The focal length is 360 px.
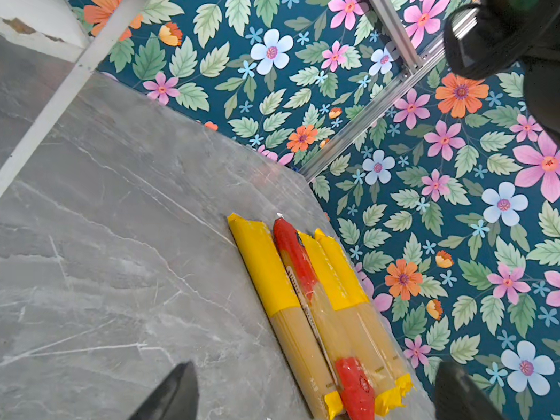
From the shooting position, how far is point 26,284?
0.967 feet

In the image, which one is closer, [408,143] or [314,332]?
[314,332]

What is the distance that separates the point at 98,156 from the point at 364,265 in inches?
25.54

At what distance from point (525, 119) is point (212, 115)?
0.663m

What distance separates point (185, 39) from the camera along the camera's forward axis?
593 millimetres

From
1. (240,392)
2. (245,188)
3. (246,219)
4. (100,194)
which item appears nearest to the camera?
(240,392)

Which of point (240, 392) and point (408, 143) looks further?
point (408, 143)

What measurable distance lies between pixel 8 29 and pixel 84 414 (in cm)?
22.8

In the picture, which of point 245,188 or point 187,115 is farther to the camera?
point 187,115

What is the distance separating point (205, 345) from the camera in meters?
0.380

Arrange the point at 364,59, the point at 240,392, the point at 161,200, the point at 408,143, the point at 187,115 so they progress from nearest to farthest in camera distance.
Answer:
the point at 240,392 < the point at 161,200 < the point at 187,115 < the point at 364,59 < the point at 408,143

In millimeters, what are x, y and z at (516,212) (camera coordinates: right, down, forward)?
(494, 7, 697)

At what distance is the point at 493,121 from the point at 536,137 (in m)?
0.094

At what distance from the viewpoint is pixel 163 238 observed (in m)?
0.429

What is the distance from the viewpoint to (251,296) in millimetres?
484

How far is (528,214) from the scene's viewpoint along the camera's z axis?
685 millimetres

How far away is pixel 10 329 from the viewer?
0.271m

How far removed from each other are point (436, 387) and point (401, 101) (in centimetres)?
89.8

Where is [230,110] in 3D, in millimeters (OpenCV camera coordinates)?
(-100, -193, 741)

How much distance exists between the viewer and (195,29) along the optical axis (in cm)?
58.6

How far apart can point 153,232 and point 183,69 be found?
328 millimetres

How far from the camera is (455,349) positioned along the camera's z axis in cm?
74.2

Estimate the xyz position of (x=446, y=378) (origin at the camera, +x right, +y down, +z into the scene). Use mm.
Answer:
(41, 38, 86)
